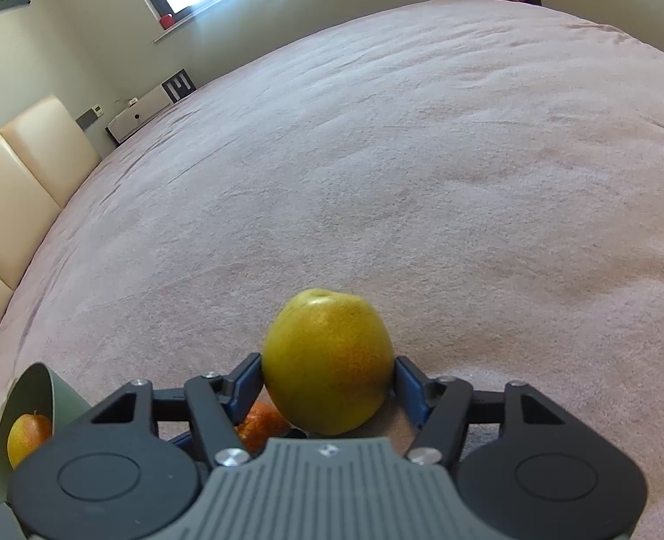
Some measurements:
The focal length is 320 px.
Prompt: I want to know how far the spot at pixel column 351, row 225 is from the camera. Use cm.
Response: The picture puts the spot at pixel column 351, row 225 at a depth of 24.5 cm.

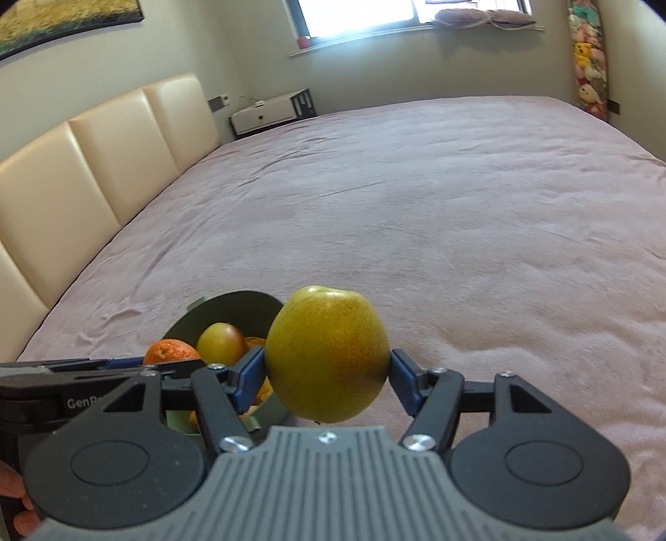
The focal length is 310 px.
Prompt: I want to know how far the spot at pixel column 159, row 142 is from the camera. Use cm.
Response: The picture puts the spot at pixel column 159, row 142 at a depth of 122.5 cm.

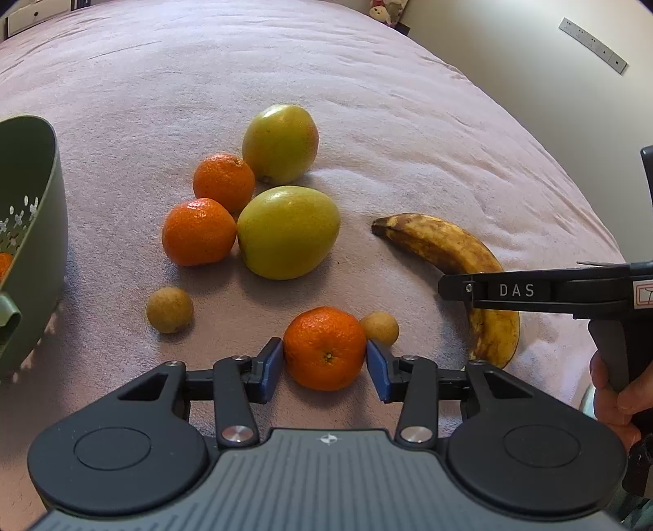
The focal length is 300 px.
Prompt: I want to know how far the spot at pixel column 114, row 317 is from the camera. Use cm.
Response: The picture puts the spot at pixel column 114, row 317 at a depth of 15.4 cm.

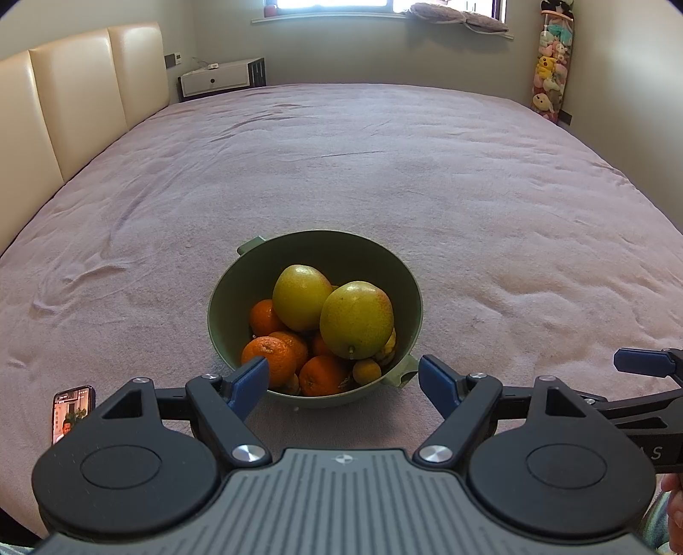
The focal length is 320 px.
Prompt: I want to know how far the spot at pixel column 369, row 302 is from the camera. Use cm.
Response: The picture puts the spot at pixel column 369, row 302 at a depth of 25.7 cm.

